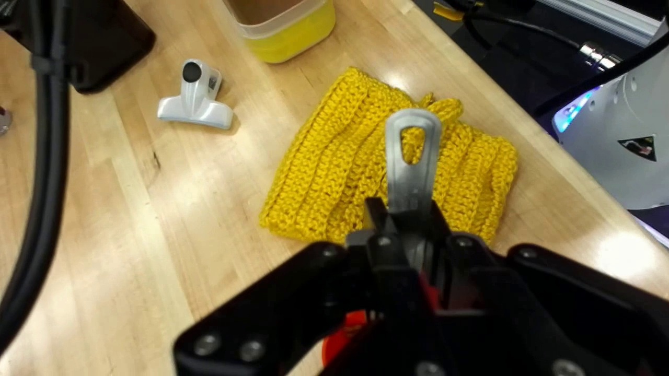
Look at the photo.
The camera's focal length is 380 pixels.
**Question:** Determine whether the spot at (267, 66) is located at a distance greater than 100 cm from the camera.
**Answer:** no

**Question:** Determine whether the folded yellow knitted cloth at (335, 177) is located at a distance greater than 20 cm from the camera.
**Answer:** yes

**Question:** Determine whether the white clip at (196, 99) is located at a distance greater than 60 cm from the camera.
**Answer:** no

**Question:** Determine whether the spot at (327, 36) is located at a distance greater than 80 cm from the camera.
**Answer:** no

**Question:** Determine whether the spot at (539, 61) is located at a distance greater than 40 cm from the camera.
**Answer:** yes

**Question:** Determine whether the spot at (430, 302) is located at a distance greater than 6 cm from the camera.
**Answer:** yes

